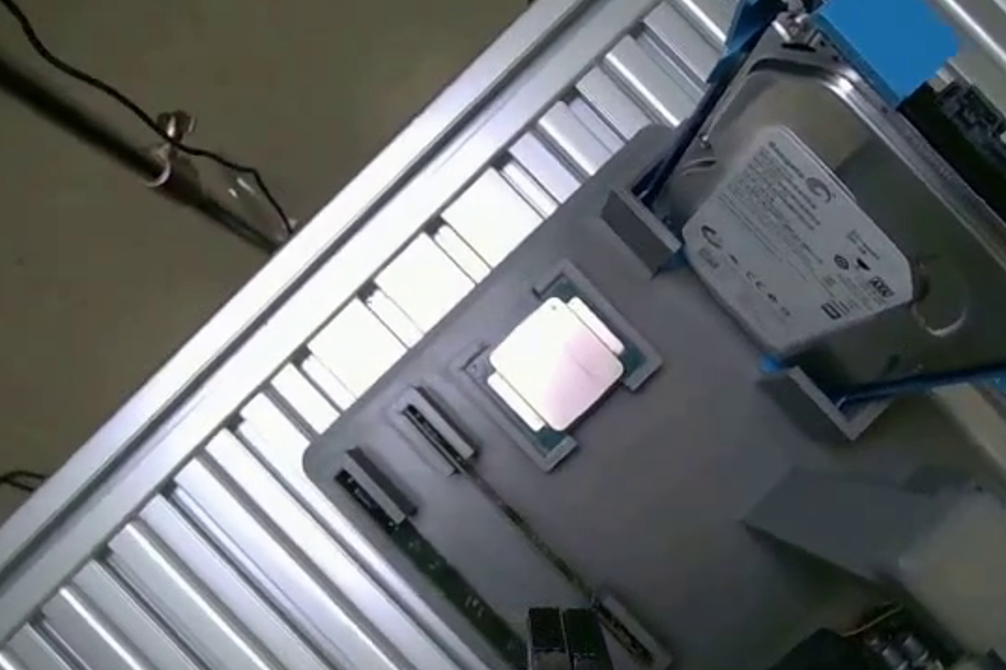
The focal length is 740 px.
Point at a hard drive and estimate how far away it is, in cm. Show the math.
Position in the image: (819, 251)
Edges: (711, 120), (990, 364)
Size in the image = sqrt((990 - 711)^2 + (364 - 120)^2) = 371 px
Actual size ≈ 9.6 cm
Depth = focal length * actual size / size in the image = 740 * 9.6 / 371 = 19.1 cm
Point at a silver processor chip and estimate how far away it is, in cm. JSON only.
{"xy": [558, 364], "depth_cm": 28.7}
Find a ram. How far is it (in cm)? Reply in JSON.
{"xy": [479, 545], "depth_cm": 30.1}
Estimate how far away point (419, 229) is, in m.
0.312
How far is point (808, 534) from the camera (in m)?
0.230
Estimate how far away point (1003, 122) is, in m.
0.152
